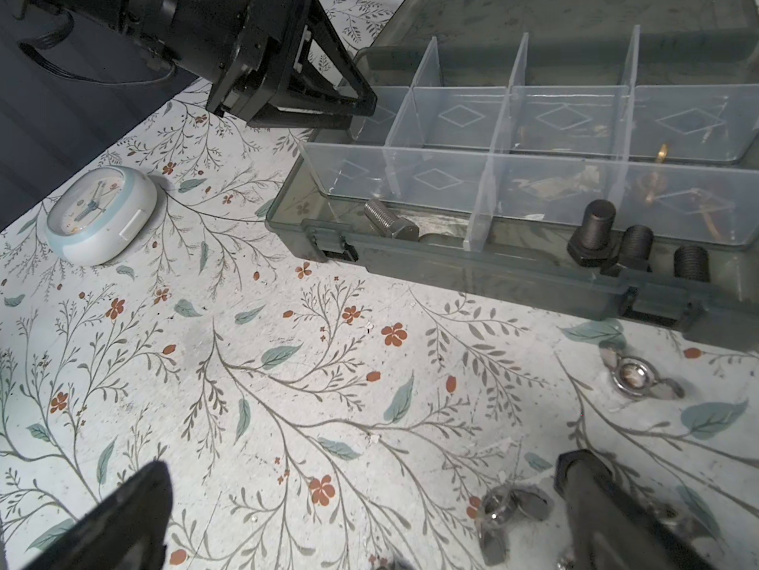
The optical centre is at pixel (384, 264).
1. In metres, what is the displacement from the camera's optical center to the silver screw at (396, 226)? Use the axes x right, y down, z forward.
(0.017, -0.021, 0.285)
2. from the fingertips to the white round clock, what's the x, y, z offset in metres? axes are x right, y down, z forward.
(-0.253, -0.091, 0.276)
